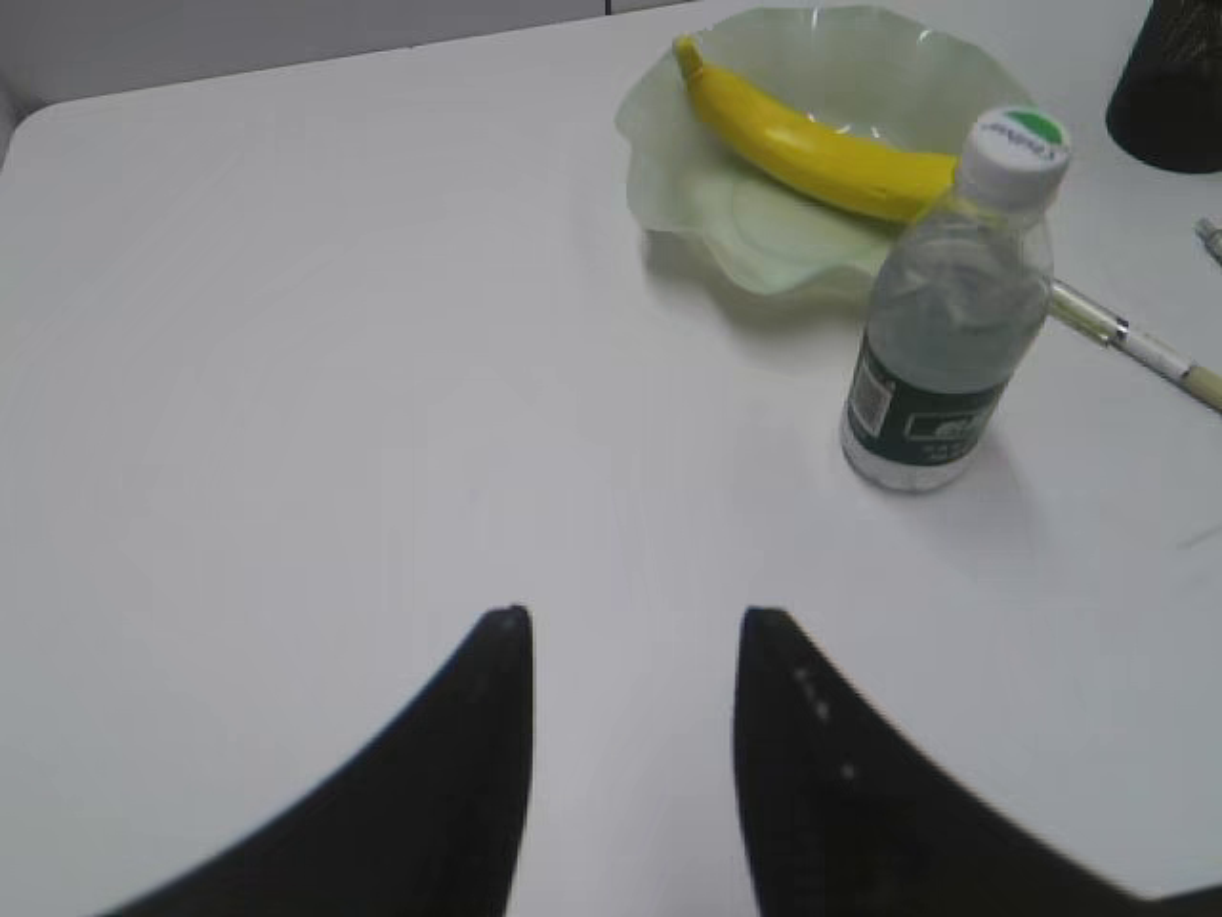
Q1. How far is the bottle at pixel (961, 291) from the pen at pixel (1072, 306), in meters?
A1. I'd say 0.173 m.

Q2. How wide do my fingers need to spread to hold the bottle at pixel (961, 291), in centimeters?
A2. The bottle at pixel (961, 291): about 5.7 cm.

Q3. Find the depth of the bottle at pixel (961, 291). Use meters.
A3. 0.321 m or so.

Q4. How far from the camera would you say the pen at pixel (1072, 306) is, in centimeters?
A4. Roughly 45.9 cm.

